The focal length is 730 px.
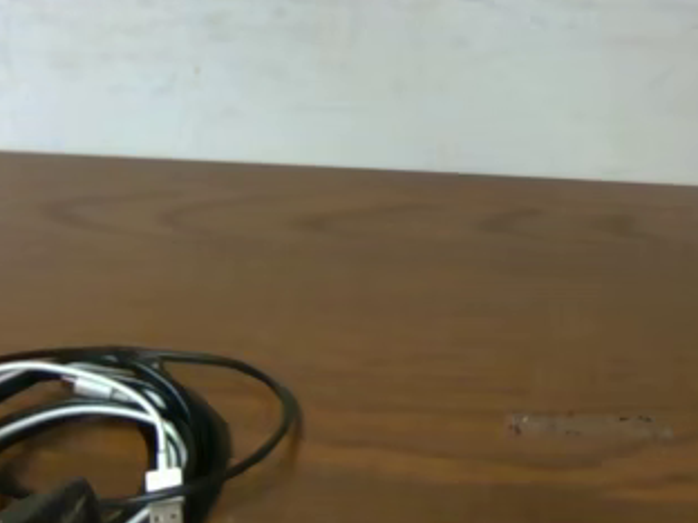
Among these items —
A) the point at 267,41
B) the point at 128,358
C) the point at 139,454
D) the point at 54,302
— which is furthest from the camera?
the point at 267,41

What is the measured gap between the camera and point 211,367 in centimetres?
40.0

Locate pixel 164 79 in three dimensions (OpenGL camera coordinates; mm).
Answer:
(-146, 147, -617)

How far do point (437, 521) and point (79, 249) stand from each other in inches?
13.02

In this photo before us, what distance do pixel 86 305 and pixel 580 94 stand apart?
0.386 metres

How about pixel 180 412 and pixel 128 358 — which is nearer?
pixel 180 412

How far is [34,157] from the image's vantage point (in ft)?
2.196

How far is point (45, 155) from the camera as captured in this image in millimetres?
674

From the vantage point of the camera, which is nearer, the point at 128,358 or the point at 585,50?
the point at 128,358

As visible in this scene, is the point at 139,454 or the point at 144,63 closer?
the point at 139,454

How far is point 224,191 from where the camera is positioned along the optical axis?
0.596 m

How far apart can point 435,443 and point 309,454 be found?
0.192 feet

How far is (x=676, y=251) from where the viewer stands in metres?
0.487

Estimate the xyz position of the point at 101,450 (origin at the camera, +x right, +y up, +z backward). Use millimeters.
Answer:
(-112, -88, -351)

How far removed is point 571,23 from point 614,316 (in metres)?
0.239

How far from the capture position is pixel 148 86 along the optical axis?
622 mm

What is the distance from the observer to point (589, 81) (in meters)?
0.551

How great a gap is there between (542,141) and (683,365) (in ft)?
0.844

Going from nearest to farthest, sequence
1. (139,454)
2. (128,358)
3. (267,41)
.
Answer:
(139,454) < (128,358) < (267,41)

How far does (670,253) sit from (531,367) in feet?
0.568

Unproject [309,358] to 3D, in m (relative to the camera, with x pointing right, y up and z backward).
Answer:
(-0.020, -0.053, -0.401)

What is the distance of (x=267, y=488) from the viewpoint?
32.2 cm

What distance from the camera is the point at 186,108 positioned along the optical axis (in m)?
0.625
